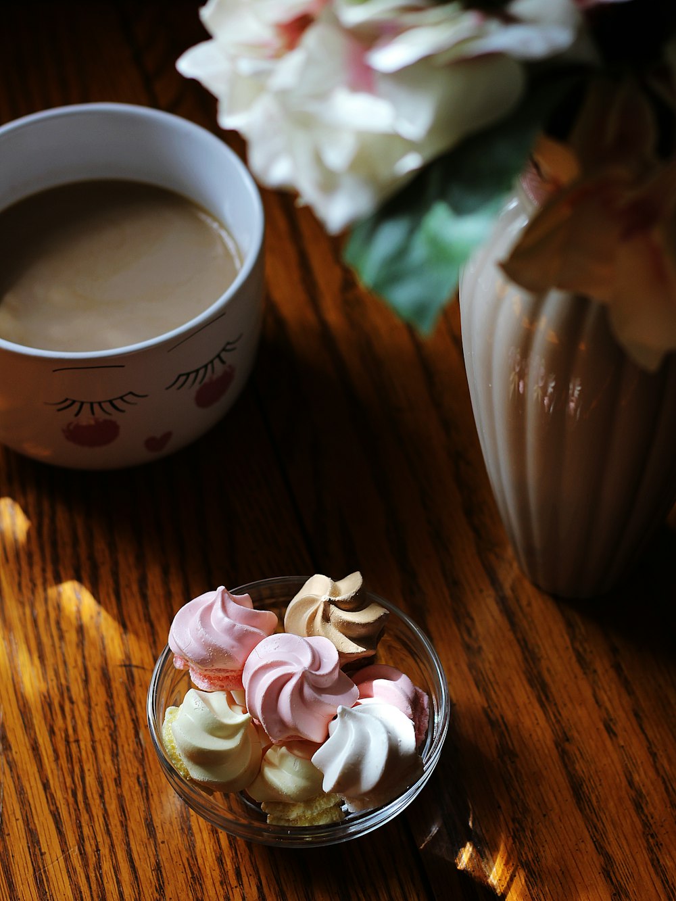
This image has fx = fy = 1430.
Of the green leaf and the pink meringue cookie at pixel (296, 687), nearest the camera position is the green leaf.
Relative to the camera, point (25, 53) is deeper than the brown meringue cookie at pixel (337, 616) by 187 millimeters.
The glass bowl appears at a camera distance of 481 millimeters.
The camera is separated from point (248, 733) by 465 millimeters.
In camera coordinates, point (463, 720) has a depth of 502 millimeters.
